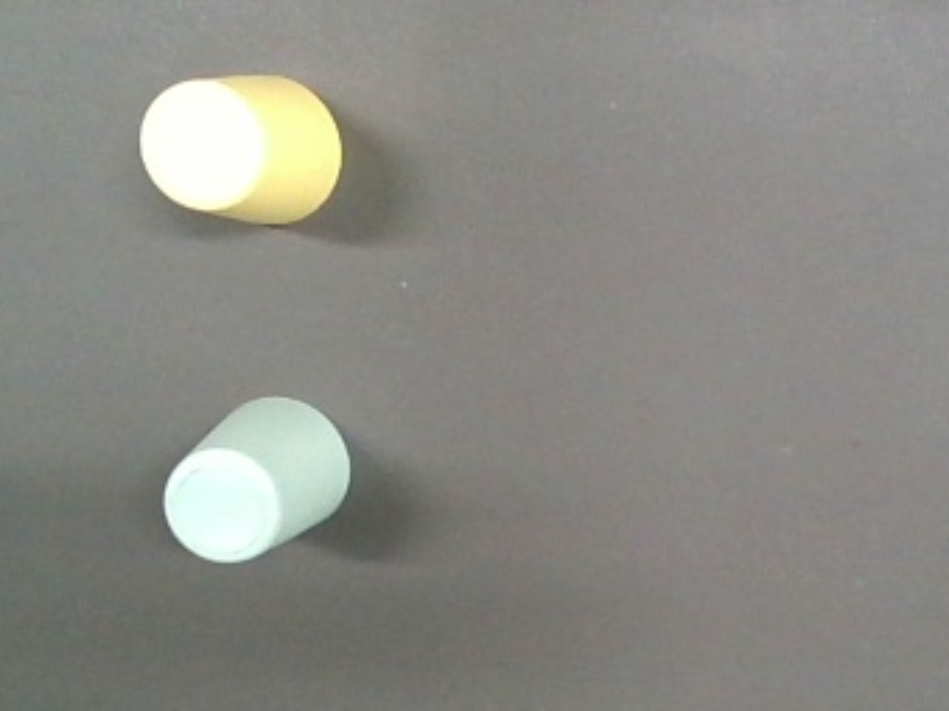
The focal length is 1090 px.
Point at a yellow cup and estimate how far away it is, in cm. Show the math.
Position in the image: (244, 149)
Edge pixels: (242, 76), (242, 219)
Span in the image = 219 - 76 = 143 px
Physical span ≈ 6.5 cm
Distance = focal length · physical span / span in the image = 1090 · 6.5 / 143 = 49.5 cm
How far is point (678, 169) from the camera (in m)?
0.56
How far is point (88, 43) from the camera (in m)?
0.55
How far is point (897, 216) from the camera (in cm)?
56.5
